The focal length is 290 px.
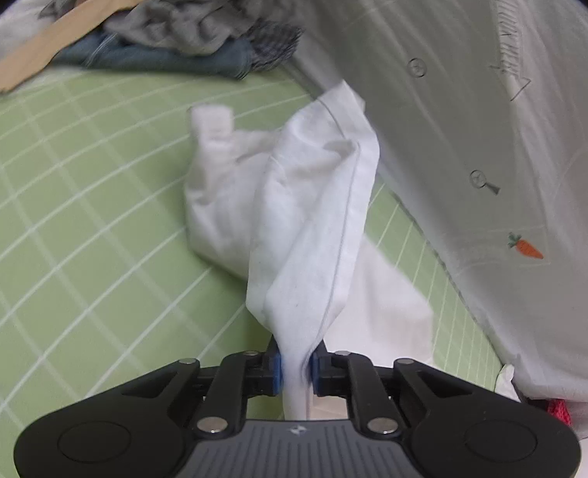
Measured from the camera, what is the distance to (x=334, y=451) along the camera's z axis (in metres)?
0.046

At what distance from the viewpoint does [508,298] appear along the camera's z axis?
0.403m

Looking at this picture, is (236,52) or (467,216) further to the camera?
(467,216)

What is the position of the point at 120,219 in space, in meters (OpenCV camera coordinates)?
(-0.129, -0.017, 0.184)

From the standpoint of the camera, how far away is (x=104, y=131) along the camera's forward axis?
204 mm

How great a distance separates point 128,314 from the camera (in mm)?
160

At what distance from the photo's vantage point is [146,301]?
0.171 m

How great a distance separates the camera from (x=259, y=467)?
0.042m

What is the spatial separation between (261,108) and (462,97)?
0.275 meters

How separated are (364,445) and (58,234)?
0.214 meters

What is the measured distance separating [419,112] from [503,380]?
0.538 m

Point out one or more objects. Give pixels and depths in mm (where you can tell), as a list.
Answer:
- white garment [298, 223]
- green checked mat [84, 207]: 170 mm

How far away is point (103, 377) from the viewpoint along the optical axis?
0.130 meters

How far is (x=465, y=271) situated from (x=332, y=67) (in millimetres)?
418

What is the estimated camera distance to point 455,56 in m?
0.286

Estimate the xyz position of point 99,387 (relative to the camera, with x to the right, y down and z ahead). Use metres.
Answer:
(-0.119, 0.086, 0.125)

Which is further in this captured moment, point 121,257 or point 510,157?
point 510,157

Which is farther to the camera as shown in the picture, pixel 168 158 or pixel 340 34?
pixel 340 34
